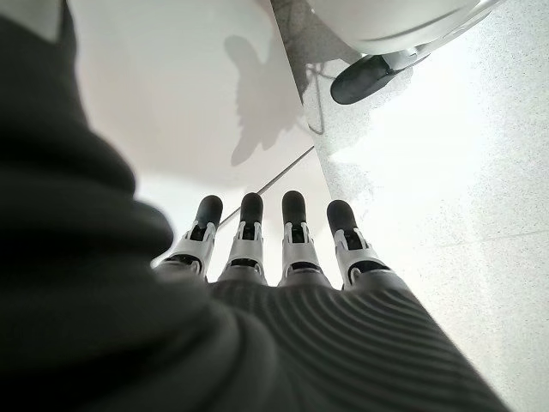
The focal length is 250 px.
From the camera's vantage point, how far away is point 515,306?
0.521m

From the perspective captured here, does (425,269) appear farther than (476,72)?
Yes

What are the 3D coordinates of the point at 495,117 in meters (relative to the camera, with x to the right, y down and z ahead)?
(0.425, -0.158, 0.439)

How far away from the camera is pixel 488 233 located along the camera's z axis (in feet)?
1.654

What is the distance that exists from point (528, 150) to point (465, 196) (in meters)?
0.120

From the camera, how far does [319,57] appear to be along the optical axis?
0.535 metres

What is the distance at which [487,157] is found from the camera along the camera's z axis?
464mm

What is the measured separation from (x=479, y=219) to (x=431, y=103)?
25.0cm

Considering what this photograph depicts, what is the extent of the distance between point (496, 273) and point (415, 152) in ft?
0.995

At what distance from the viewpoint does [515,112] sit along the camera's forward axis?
1.387 ft

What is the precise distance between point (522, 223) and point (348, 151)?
34.9cm

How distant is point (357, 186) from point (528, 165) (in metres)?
0.292

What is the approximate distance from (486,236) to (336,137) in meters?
0.362

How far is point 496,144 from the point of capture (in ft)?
1.481

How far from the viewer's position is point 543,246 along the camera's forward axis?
462 millimetres

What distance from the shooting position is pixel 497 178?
467 mm

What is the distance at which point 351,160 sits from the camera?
587mm

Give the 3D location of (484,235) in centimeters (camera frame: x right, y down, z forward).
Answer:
(46.7, 5.8, 50.8)

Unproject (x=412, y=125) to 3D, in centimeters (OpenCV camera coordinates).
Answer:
(31.7, -16.2, 50.5)
